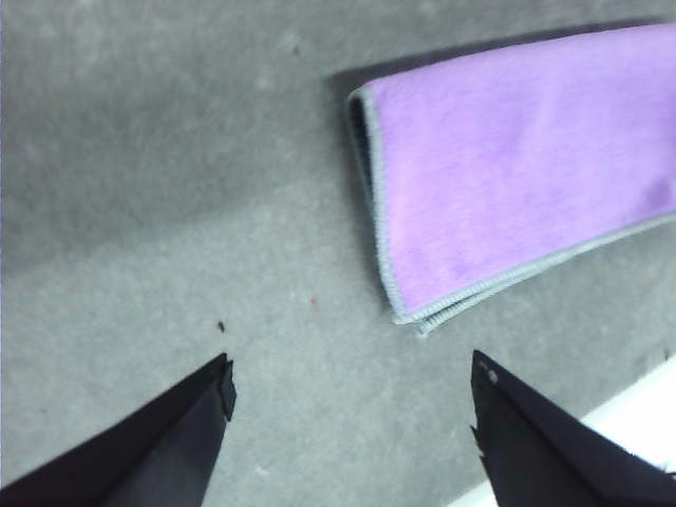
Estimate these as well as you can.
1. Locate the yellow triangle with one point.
Can't see any yellow triangle.
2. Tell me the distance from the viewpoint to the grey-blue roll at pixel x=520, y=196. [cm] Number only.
Not in this picture.
3. Find the depth of the cloth at pixel x=519, y=170. [cm] Number only.
26
4. Tell me which of point x=162, y=294 and point x=522, y=165 sits nearer to the lens.
point x=162, y=294
